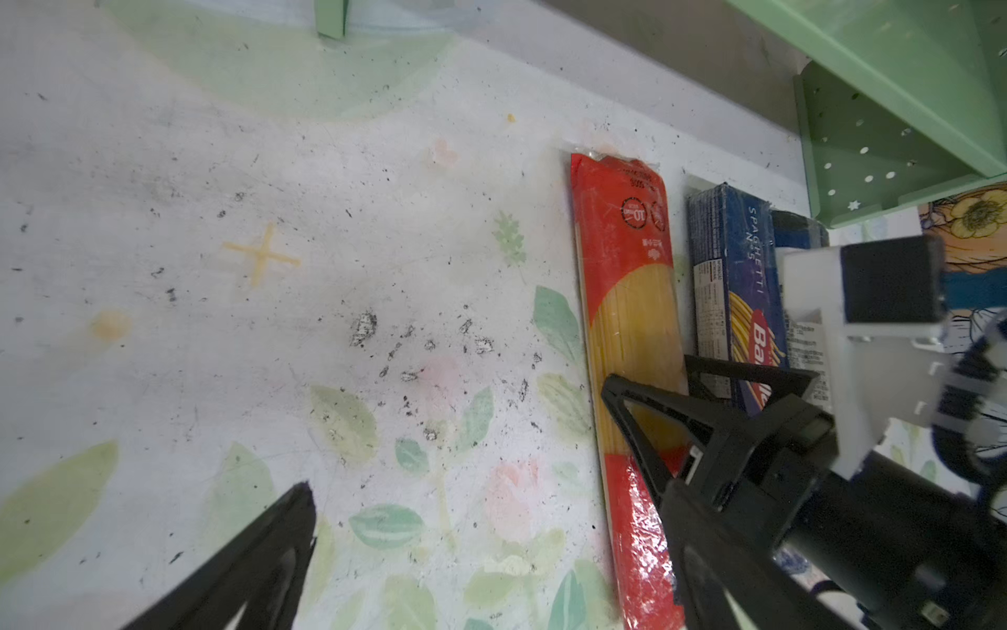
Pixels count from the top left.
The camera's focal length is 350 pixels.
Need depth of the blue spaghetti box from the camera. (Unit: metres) 0.26 m
